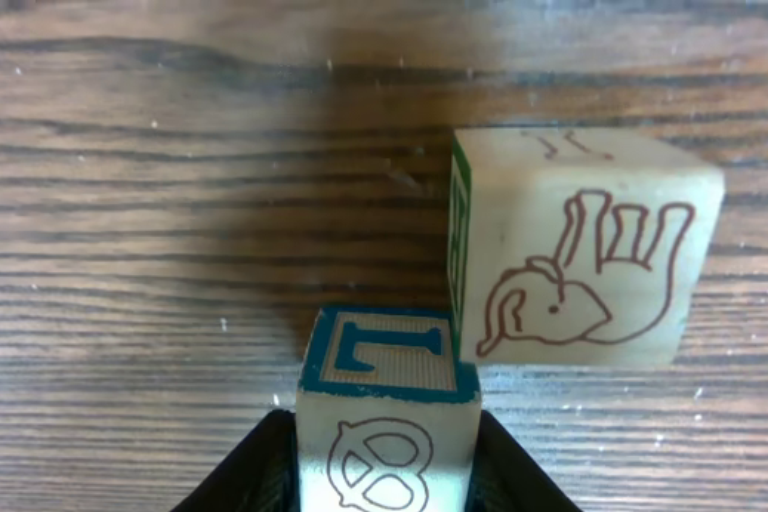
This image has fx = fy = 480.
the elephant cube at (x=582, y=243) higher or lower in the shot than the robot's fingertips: Higher.
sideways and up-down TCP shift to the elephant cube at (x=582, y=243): Right 0.028 meters, up 0.048 meters.
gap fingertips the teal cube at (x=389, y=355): 0.021 meters.
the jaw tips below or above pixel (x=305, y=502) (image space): Above.
